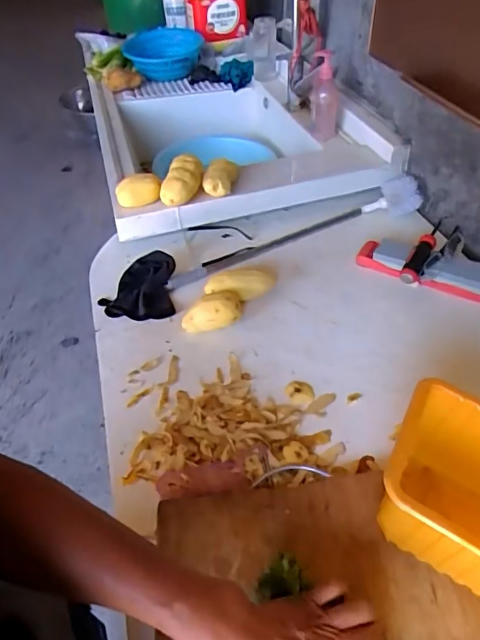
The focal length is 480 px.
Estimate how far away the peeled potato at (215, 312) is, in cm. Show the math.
Opposite edges: (182, 318), (243, 305)
Physical span ≈ 10.5 cm
Apparent span = √((243 - 182)² + (318 - 305)²) = 62 px
Depth = focal length × physical span / apparent span = 480 × 10.5 / 62 = 81.3 cm
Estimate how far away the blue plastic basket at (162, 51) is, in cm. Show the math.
Opposite edges: (121, 48), (202, 48)
Physical span ≈ 27.5 cm
Apparent span = 202 - 121 = 81 px
Depth = focal length × physical span / apparent span = 480 × 27.5 / 81 = 163.0 cm
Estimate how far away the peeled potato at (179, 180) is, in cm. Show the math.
Opposite edges: (194, 156), (170, 207)
Physical span ≈ 11.1 cm
Apparent span = √((194 - 170)² + (207 - 156)²) = 56 px
Depth = focal length × physical span / apparent span = 480 × 11.1 / 56 = 95.1 cm
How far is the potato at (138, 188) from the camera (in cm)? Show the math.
Opposite edges: (115, 190), (159, 190)
Physical span ≈ 8.8 cm
Apparent span = 159 - 115 = 44 px
Depth = focal length × physical span / apparent span = 480 × 8.8 / 44 = 96.0 cm
